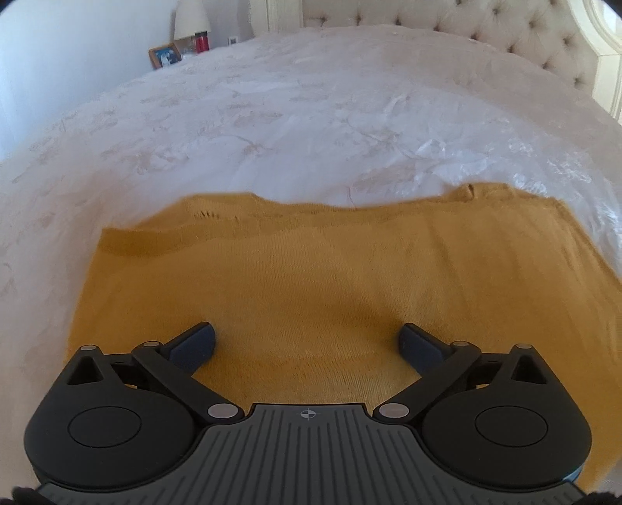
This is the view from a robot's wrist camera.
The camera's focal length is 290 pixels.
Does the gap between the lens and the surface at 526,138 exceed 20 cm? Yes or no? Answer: Yes
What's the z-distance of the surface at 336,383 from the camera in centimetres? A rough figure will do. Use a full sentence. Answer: The depth of the surface at 336,383 is 12 cm.
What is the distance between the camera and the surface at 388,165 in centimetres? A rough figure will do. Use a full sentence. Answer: The image puts the surface at 388,165 at a depth of 25 cm.
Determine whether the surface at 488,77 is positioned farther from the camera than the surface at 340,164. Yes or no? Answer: Yes
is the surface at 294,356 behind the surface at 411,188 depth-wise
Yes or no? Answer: No
